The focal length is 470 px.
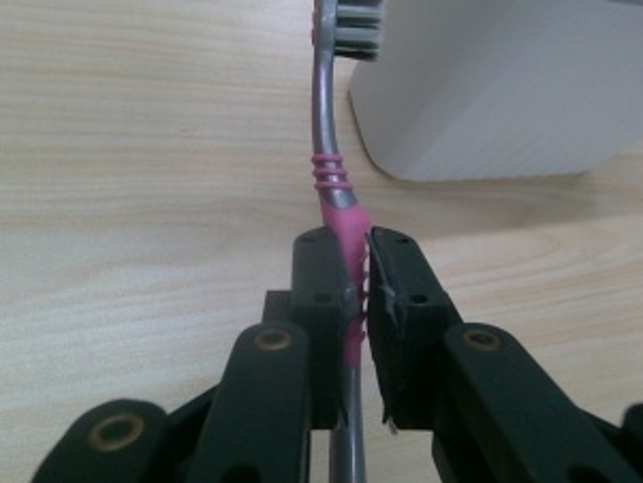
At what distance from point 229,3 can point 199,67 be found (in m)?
0.045

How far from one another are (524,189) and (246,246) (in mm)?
151

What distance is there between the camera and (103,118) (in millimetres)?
188

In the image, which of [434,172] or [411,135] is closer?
[411,135]

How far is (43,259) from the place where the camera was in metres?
0.161

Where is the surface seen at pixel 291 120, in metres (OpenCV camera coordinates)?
(-0.014, -0.056, 0.216)

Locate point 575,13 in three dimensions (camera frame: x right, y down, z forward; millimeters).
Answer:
(72, -65, 132)

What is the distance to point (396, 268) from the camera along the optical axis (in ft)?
0.286

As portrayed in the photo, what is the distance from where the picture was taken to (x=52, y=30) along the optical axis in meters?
0.196

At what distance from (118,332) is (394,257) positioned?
11.4cm

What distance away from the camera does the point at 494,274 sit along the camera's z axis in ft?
0.716

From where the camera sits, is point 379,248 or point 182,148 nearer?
point 379,248

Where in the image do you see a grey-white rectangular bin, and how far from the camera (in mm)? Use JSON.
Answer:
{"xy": [560, 78], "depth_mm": 162}

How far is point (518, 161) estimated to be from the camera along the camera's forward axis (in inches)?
8.81

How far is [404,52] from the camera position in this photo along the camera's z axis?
6.91 inches

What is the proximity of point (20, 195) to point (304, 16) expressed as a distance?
163 mm

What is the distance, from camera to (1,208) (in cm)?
16.3

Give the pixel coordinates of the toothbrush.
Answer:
(336, 182)

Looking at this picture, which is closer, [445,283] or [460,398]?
[460,398]
